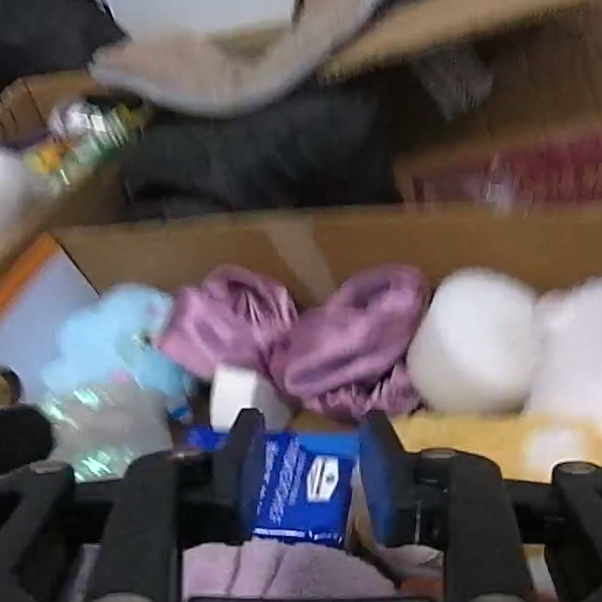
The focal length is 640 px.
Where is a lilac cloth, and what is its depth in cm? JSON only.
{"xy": [337, 358], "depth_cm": 25.7}
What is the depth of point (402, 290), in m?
0.267
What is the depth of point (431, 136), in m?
0.442
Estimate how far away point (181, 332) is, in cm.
28.3
